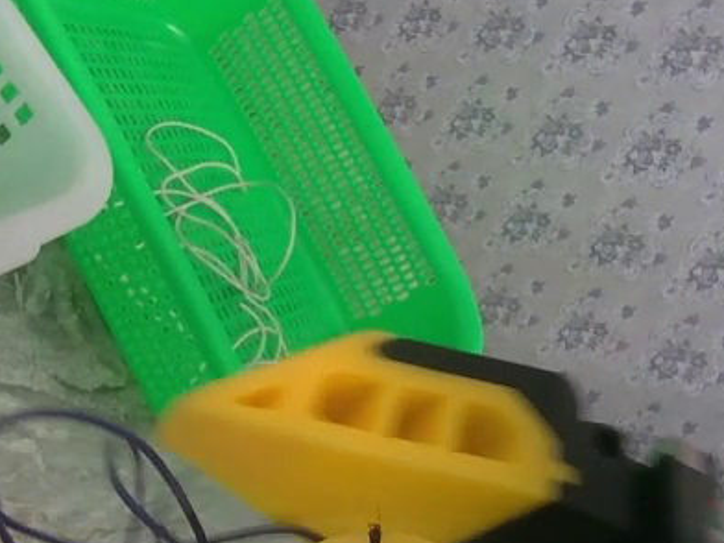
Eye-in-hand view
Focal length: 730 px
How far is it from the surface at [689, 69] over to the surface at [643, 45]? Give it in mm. 45 millimetres
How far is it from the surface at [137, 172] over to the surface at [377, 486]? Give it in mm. 238 millimetres
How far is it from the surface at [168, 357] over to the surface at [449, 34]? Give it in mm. 497 millimetres
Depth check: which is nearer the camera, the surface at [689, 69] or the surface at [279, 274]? the surface at [279, 274]
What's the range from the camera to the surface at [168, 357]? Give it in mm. 351 millimetres
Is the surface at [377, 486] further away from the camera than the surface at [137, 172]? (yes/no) no
